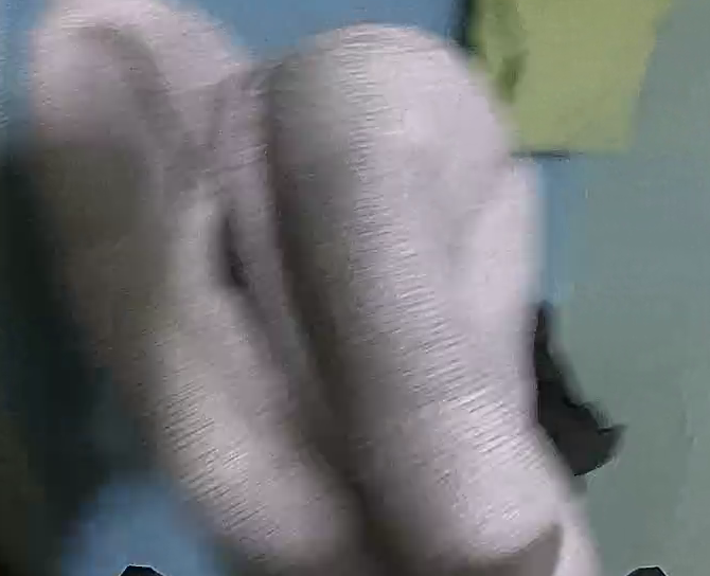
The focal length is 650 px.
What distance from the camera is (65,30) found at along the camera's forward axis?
12.8 centimetres

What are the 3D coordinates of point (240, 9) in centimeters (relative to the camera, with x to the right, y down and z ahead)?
(-3.5, -8.5, 18.4)

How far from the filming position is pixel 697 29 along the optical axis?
512mm

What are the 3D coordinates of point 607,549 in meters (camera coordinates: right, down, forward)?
(0.295, 0.298, 0.677)

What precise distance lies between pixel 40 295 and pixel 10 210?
0.072 feet

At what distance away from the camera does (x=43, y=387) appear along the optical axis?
0.142m

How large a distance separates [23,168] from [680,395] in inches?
24.99

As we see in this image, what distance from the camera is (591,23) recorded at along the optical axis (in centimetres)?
35.0

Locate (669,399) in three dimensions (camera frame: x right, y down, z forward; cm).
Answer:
(32.2, 10.7, 60.9)

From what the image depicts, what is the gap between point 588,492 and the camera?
2.190ft

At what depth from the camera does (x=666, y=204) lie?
1.855ft

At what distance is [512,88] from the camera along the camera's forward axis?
1.080 feet

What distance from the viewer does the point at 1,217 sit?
12.7 cm

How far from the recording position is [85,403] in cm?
15.5

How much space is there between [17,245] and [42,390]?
3.5 centimetres
